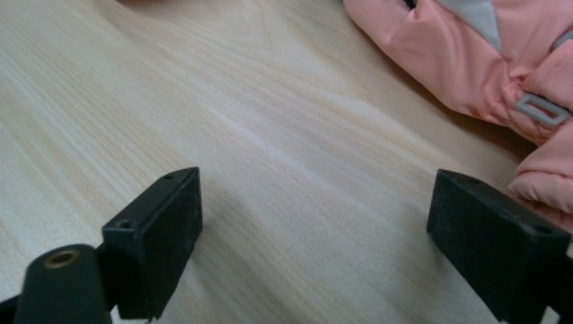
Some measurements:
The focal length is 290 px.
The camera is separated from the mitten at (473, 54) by 3.9 inches.
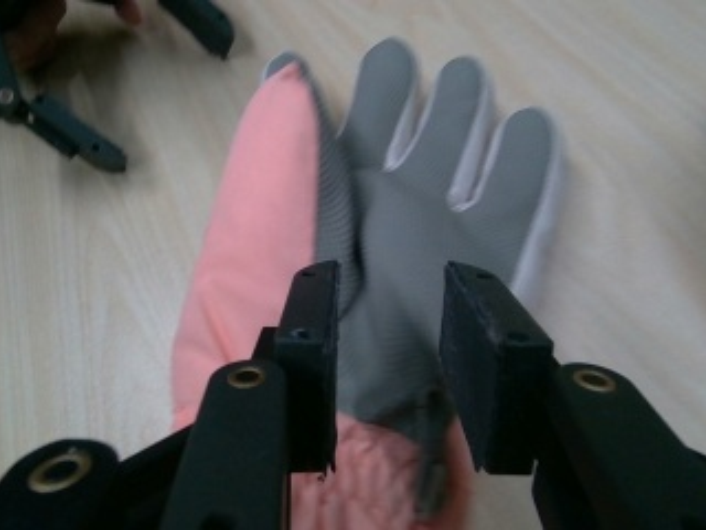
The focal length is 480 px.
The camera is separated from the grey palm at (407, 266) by 5.9 inches.
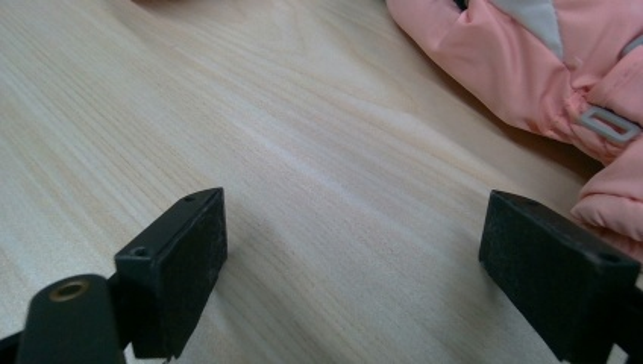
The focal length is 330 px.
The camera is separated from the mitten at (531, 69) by 3.9 inches.
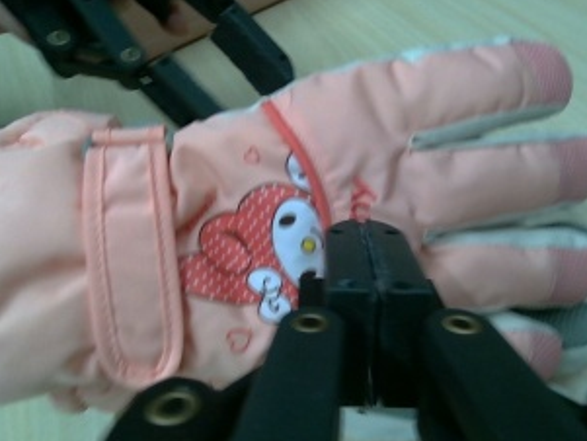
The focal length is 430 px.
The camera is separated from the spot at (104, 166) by 4.7 inches.
